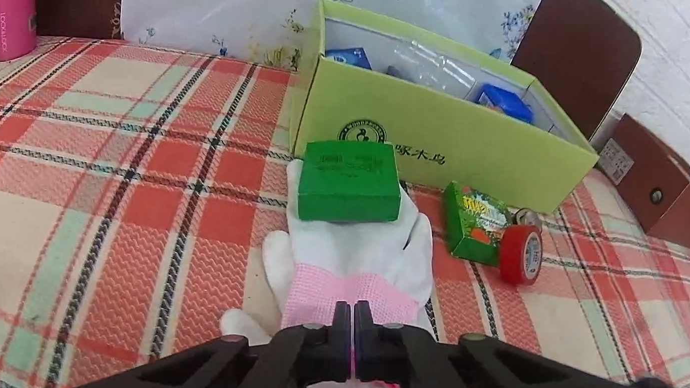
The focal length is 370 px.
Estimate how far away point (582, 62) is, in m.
0.412
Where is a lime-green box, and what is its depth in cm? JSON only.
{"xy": [446, 138], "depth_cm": 27.7}
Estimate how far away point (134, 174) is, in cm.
22.1
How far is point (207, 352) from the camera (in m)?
0.085
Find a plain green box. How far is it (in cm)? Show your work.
Pixel: (349, 181)
Opposite edges: (300, 181), (397, 181)
Size in pixels = 397 - 300 = 97 px
Physical size ≈ 5.9 cm
Distance from the camera = focal length × physical size / size in pixels = 370 × 5.9 / 97 = 22.5 cm
